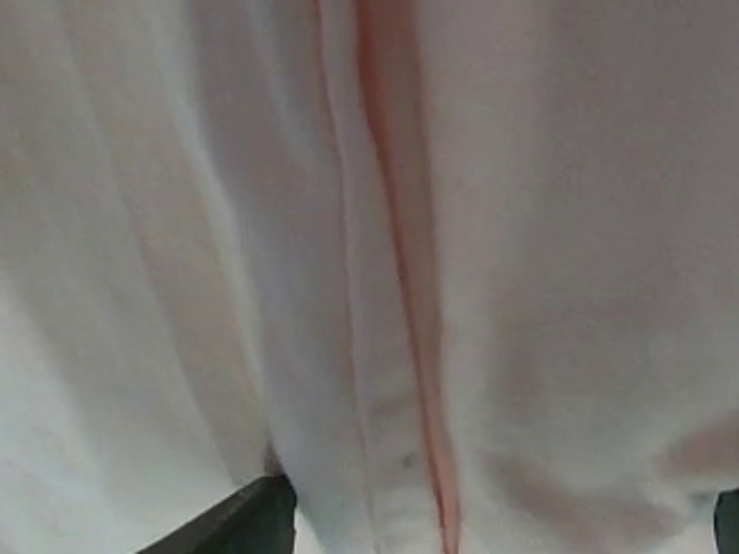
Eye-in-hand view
Quick one: depth of point [719, 333]? Answer: Seen from the camera, point [719, 333] lies at a depth of 11.7 cm.
is the camera less than 20 cm away from point [265, 119]
True or false? Answer: True.
So how much further back is point [62, 377] than point [733, 235], then? Answer: The distance from the camera to point [62, 377] exceeds that to point [733, 235] by 3.8 cm.
